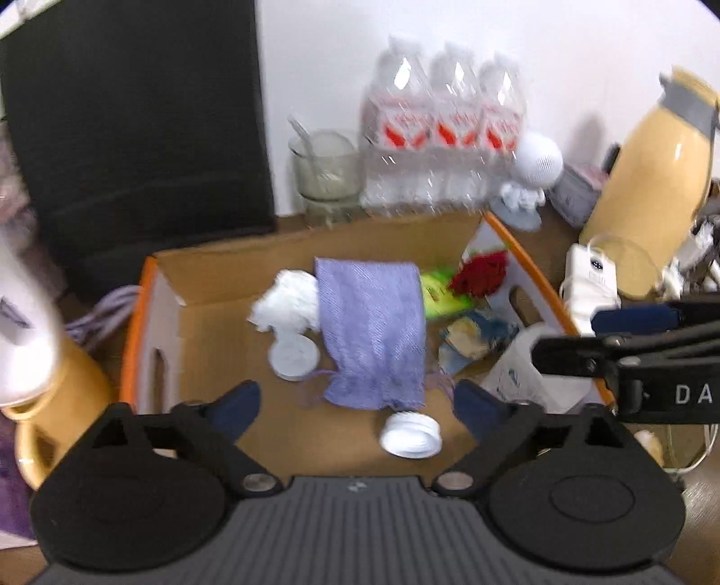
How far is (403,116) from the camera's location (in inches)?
11.75

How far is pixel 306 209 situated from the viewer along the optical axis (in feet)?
1.189

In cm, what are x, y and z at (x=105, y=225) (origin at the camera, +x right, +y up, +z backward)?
(-24.1, 7.2, -24.8)

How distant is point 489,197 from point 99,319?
50.6 centimetres

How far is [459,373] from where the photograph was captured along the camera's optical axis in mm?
271

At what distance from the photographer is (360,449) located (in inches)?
9.09

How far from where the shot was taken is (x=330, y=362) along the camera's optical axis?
0.904 feet

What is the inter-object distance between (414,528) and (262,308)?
10.25 inches

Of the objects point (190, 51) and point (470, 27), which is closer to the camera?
point (190, 51)

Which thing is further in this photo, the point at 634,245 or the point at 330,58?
the point at 634,245

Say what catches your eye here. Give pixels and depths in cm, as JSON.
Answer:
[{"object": "purple knitted cloth", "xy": [374, 333], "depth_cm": 27.0}, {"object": "blue-yellow wrapper", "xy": [477, 338], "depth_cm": 27.9}, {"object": "round white lid", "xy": [293, 358], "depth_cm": 26.9}, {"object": "white cap", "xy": [411, 434], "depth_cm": 21.4}, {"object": "orange-edged cardboard box", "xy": [216, 266], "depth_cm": 28.3}]

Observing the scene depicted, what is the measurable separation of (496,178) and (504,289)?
0.184m

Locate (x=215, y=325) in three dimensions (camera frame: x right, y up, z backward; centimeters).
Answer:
(-13.3, -2.2, -29.3)

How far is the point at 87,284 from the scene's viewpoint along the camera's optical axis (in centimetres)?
28.0

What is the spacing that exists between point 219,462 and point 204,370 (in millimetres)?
224

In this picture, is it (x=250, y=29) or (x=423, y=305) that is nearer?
(x=250, y=29)

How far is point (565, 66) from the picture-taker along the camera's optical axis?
304mm

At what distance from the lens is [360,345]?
0.262 metres
